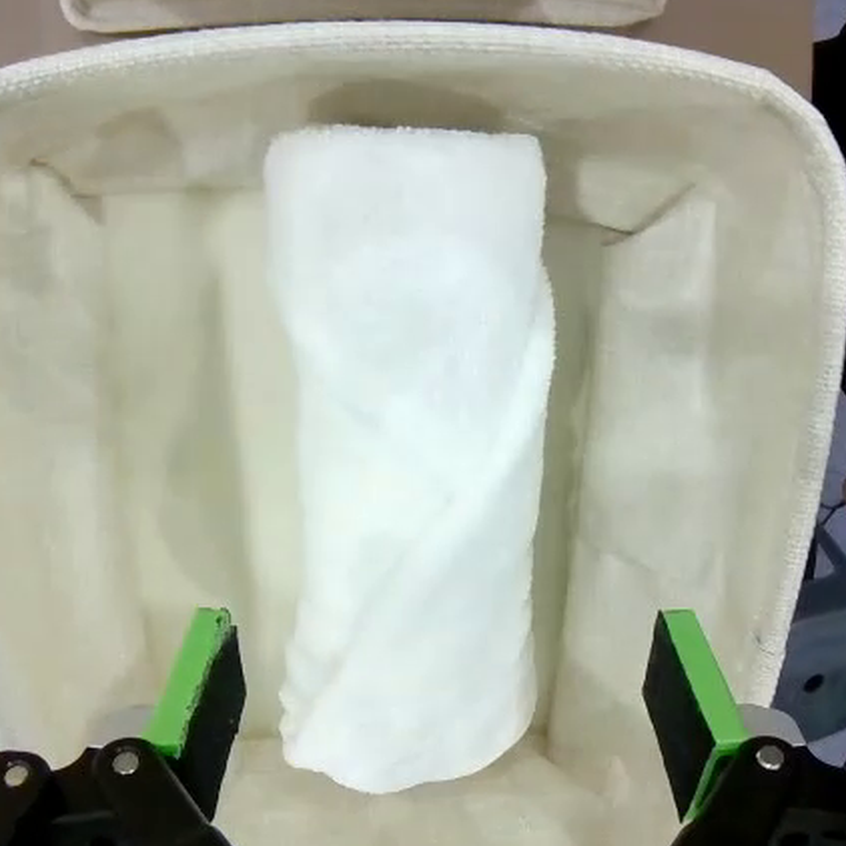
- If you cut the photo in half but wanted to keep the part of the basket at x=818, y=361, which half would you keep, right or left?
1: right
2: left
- 1
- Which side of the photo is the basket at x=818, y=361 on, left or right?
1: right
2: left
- 1
